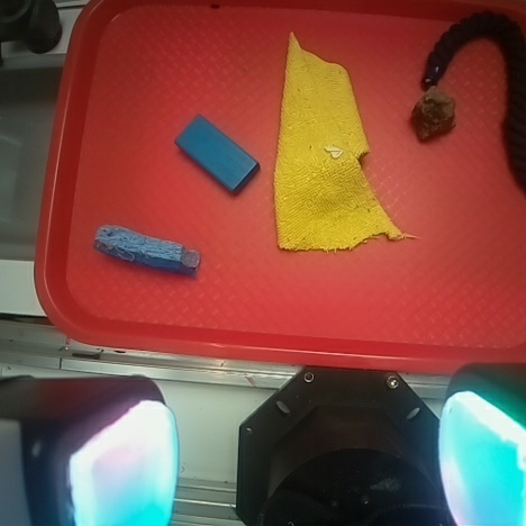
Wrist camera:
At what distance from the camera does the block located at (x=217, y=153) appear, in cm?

28.2 centimeters

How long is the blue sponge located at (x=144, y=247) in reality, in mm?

80 millimeters

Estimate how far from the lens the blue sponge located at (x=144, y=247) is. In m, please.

0.272 meters

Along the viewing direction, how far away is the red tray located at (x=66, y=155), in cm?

28.7 centimeters

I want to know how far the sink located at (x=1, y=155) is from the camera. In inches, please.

11.8 inches

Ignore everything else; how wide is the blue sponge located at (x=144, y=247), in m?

0.022 meters

